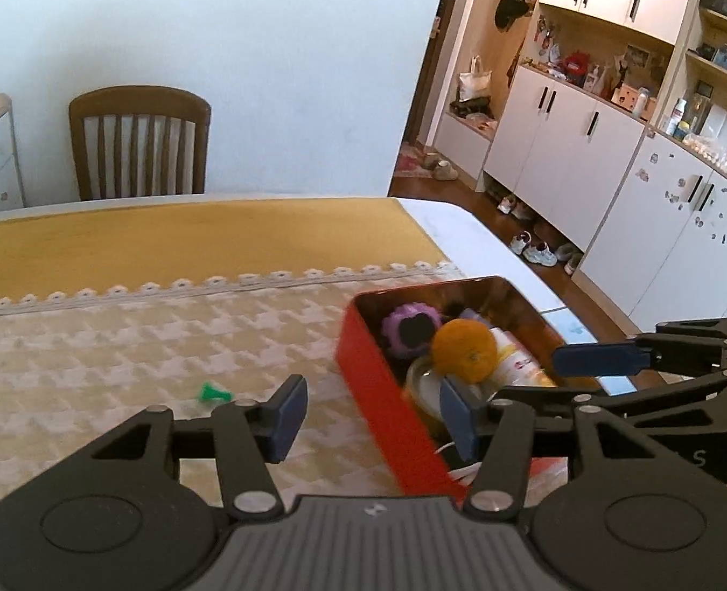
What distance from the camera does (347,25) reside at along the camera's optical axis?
0.992m

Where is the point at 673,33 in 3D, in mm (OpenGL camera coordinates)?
(1463, 1235, -1161)

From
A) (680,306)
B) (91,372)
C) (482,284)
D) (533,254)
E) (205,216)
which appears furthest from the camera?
(533,254)

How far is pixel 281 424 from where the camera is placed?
0.105m

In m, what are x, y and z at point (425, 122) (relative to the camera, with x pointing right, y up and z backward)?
(0.489, 1.373, -2.977)

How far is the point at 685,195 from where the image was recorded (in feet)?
4.443

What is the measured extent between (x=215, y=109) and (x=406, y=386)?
1.037m

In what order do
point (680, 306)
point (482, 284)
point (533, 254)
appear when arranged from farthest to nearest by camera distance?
point (533, 254) > point (680, 306) > point (482, 284)

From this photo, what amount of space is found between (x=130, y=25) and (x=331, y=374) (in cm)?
104.8

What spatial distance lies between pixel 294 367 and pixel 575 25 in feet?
8.862

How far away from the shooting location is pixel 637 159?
1555mm

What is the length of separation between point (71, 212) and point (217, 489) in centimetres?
41.9

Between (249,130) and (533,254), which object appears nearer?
(249,130)

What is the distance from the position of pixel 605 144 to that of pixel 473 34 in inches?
57.58

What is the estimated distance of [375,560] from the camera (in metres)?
0.048

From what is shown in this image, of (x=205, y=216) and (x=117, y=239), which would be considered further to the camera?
(x=205, y=216)

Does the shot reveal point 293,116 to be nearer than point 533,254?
Yes

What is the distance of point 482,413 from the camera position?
104mm

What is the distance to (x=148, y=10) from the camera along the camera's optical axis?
2.428 feet

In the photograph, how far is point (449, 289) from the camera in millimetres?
377

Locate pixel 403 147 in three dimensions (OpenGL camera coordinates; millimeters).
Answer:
(312, 1167, -3027)

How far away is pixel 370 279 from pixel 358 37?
3.123 feet

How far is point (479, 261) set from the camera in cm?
54.0
